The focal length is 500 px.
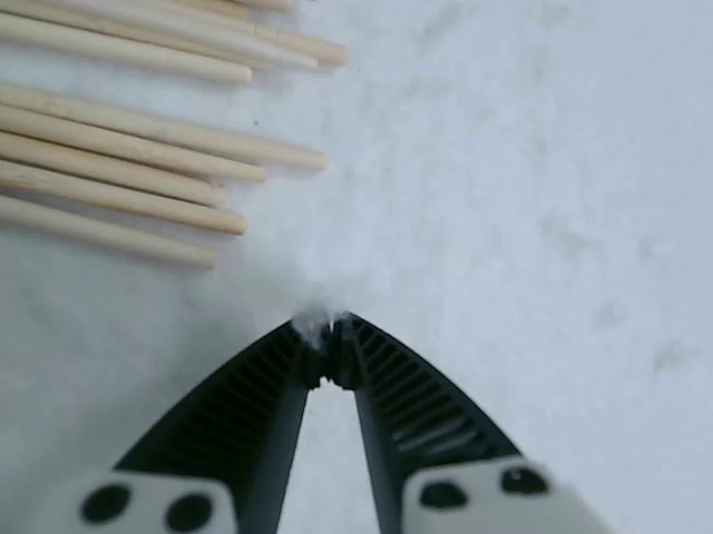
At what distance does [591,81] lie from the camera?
0.561 ft

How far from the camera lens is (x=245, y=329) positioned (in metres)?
0.134

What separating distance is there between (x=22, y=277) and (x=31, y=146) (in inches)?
1.23

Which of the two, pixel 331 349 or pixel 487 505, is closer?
pixel 487 505

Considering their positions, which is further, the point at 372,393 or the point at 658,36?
the point at 658,36

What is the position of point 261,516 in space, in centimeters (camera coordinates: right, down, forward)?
(-1.5, 4.3, 8.5)

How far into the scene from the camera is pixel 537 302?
0.523ft

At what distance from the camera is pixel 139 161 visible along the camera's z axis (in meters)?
0.129

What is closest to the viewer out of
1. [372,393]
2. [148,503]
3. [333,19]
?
[148,503]

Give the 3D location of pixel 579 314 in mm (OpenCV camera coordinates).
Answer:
(74, 18, 164)

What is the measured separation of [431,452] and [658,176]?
0.476ft

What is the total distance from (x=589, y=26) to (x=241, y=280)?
144 millimetres

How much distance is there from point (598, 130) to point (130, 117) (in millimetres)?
145

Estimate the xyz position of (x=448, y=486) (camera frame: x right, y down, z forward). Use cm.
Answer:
(1.5, 3.5, 7.7)

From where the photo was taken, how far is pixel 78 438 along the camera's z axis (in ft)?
0.406

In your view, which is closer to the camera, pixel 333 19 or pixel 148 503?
pixel 148 503

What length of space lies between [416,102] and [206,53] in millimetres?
60

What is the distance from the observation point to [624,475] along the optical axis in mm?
167

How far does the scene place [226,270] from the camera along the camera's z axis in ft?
0.438

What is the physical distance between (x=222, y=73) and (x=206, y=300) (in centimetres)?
5.9

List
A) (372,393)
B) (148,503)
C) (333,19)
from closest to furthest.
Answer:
(148,503) → (372,393) → (333,19)

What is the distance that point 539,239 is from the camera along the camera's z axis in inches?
6.34

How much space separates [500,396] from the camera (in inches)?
6.06
